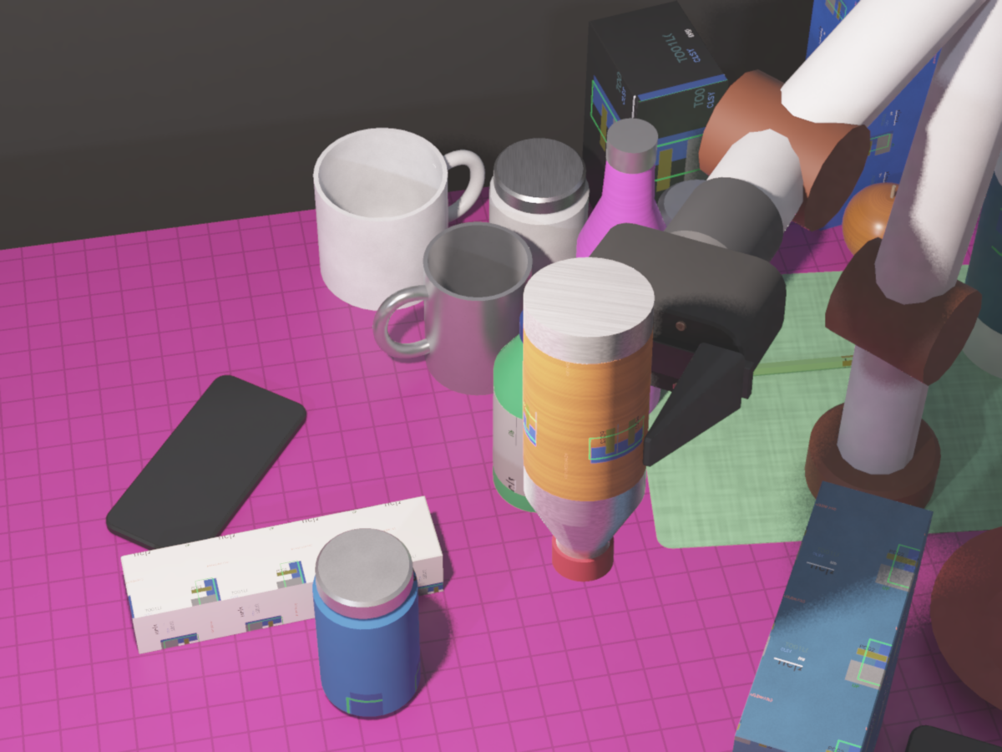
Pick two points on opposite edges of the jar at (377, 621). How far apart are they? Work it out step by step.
Actual size ≈ 5.9 cm
Edge pixels: (316, 624), (418, 620)
Size in the image = √((418 - 316)² + (624 - 620)²) = 102 px
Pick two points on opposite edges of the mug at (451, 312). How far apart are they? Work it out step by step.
Actual size ≈ 10.7 cm
Edge pixels: (427, 368), (491, 223)
Size in the image = √((491 - 427)² + (368 - 223)²) = 158 px
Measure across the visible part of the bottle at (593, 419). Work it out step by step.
Actual size ≈ 5.6 cm
Edge pixels: (523, 419), (648, 419)
Size in the image = 648 - 523 = 125 px
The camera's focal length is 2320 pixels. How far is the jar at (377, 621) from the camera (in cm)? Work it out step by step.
Depth = focal length · actual size / size in the image = 2320 · 5.9 / 102 = 134.2 cm
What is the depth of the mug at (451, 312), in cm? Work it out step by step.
Depth = focal length · actual size / size in the image = 2320 · 10.7 / 158 = 157.1 cm
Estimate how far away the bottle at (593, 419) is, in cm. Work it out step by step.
Depth = focal length · actual size / size in the image = 2320 · 5.6 / 125 = 103.9 cm
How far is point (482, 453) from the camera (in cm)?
150.8
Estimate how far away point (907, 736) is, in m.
1.369
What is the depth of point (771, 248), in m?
1.181
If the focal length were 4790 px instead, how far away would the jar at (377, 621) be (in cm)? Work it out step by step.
Depth = focal length · actual size / size in the image = 4790 · 5.9 / 102 = 277.1 cm
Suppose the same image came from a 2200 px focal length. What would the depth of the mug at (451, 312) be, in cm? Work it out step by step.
Depth = focal length · actual size / size in the image = 2200 · 10.7 / 158 = 149.0 cm
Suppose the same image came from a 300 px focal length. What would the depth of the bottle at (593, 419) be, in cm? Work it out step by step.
Depth = focal length · actual size / size in the image = 300 · 5.6 / 125 = 13.4 cm
